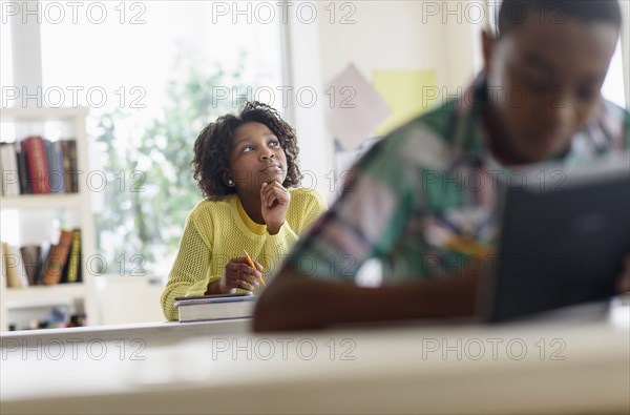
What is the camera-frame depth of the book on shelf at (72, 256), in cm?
408.2
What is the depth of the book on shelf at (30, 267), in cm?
401.6
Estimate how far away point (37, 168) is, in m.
4.051
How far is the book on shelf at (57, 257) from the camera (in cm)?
405.1
